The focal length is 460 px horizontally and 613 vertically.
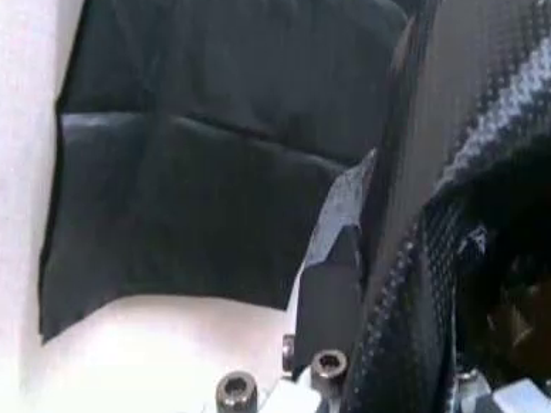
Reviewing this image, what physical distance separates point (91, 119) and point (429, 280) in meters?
0.253

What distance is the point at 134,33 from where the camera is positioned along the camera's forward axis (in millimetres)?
295

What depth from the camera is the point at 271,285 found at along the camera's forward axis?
0.430 metres

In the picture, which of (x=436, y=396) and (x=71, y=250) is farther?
(x=71, y=250)

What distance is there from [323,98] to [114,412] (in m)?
0.276

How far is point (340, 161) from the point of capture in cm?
42.5

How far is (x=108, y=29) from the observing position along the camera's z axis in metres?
0.277

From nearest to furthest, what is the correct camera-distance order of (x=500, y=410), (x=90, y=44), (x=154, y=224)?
(x=500, y=410) → (x=90, y=44) → (x=154, y=224)

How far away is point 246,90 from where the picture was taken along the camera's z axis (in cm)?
38.1

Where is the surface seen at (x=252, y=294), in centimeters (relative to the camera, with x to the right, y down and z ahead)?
(-2.1, 6.2, 43.0)

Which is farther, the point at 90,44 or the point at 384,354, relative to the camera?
the point at 90,44

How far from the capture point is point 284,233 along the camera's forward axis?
41.4 cm

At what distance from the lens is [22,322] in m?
0.343

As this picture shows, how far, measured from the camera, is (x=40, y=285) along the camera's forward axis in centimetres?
29.2

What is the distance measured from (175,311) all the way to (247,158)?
0.122 metres

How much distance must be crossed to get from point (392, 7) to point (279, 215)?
0.565ft

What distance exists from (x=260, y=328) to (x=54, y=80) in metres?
0.255

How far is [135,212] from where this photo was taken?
33.9 cm

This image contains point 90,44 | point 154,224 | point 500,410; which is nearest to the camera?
point 500,410

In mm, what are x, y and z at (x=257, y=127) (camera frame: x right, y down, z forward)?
(-13, -49, 392)

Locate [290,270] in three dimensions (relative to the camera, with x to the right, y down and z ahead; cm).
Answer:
(1.5, 4.5, 42.8)

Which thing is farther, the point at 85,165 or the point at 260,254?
the point at 260,254
